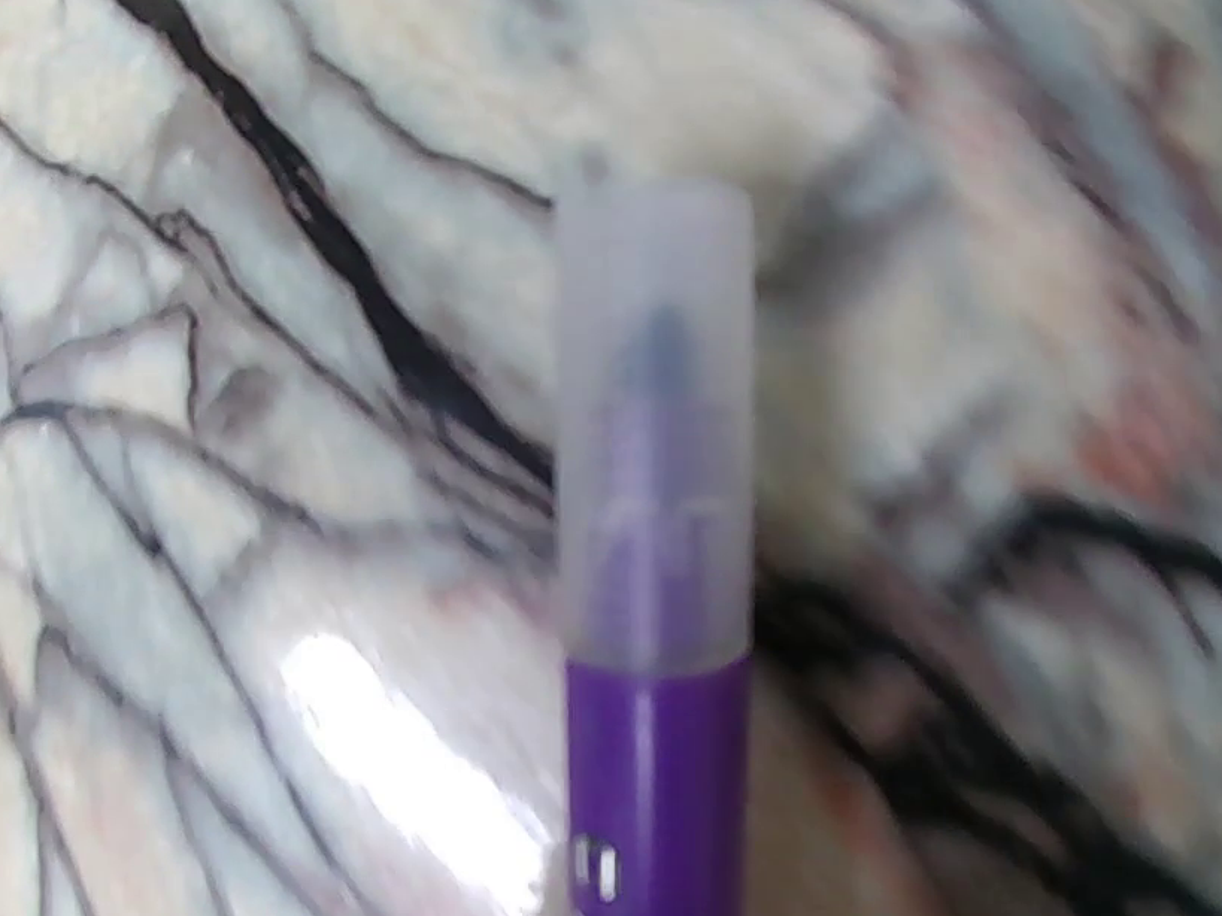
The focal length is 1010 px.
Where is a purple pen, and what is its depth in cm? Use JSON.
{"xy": [658, 258], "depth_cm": 7.0}
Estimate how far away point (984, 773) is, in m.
0.089
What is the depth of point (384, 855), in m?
0.100
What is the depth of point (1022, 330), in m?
0.085
